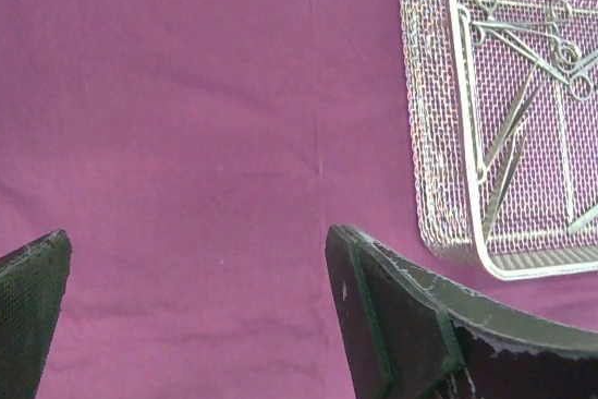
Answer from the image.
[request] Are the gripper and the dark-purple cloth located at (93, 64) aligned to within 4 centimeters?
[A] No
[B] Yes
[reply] A
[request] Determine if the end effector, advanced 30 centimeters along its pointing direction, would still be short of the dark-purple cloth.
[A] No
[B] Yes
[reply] A
